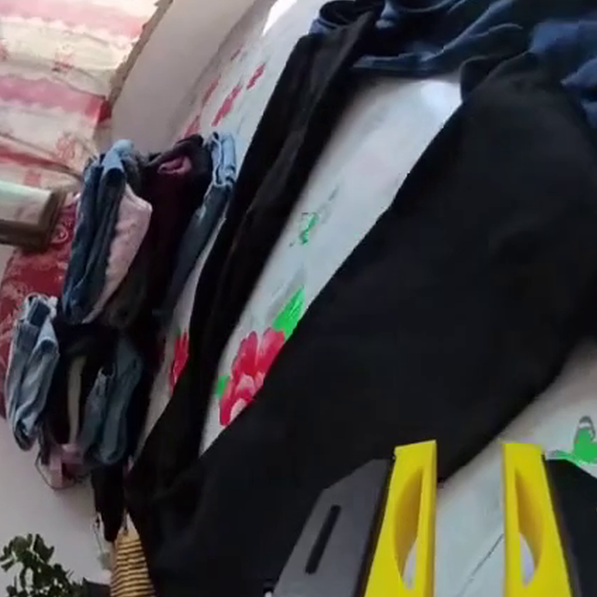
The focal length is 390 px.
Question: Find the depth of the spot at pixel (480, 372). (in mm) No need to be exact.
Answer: 210 millimetres

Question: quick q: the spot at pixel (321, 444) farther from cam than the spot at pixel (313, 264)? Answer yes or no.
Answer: no

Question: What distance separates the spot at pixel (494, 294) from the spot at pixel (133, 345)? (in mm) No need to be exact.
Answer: 857 millimetres

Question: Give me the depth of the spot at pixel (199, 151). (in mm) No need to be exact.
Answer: 871 millimetres

